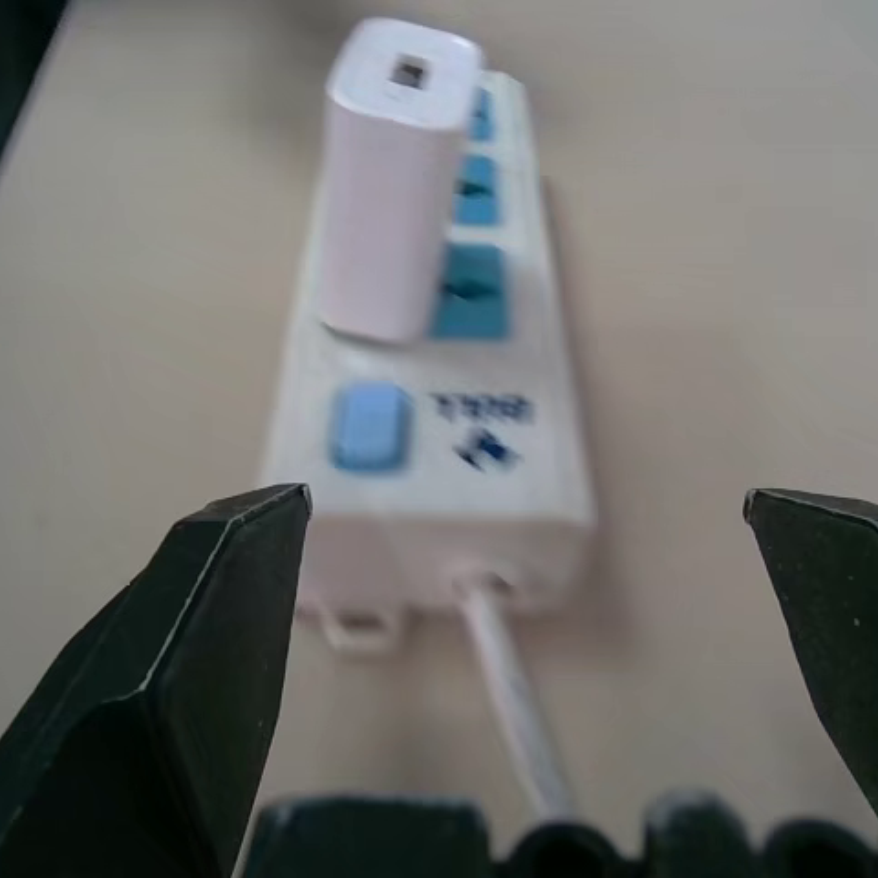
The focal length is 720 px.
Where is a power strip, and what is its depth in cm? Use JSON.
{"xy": [438, 452], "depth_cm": 13.4}
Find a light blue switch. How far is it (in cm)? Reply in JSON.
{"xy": [374, 410], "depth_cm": 13.6}
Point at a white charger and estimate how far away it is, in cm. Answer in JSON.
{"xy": [401, 86], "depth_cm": 12.4}
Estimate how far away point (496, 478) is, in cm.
13.2
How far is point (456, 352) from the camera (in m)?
0.15
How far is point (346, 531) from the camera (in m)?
0.13
